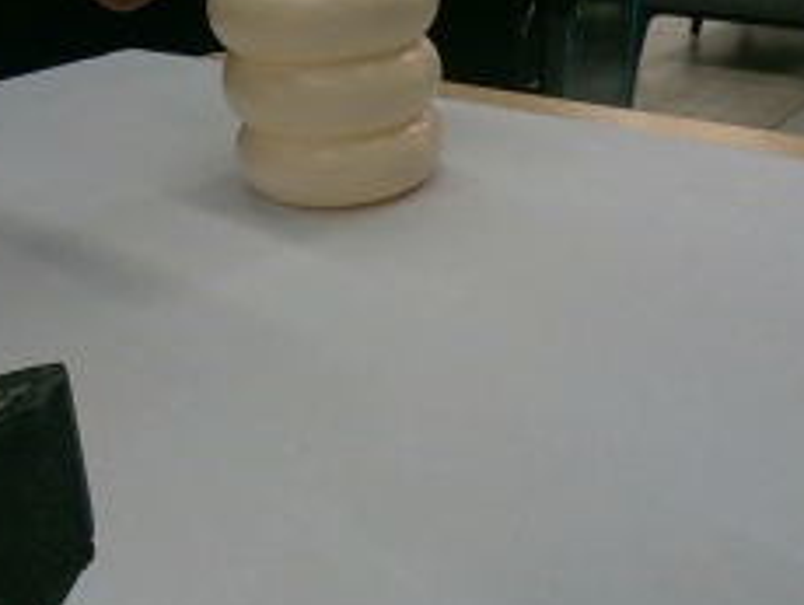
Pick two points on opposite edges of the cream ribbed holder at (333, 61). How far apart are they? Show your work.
True span ≈ 9.1 cm
Edges: (228, 94), (431, 94)
Span in the image = 431 − 228 = 203 px
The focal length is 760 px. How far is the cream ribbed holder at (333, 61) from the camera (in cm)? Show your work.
Distance from the camera = focal length × true span ÷ span in the image = 760 × 9.1 ÷ 203 = 34.1 cm
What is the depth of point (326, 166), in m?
0.342
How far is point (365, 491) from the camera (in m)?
0.204
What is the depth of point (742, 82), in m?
2.962
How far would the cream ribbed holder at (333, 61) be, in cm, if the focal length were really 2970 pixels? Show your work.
Distance from the camera = focal length × true span ÷ span in the image = 2970 × 9.1 ÷ 203 = 133.1 cm
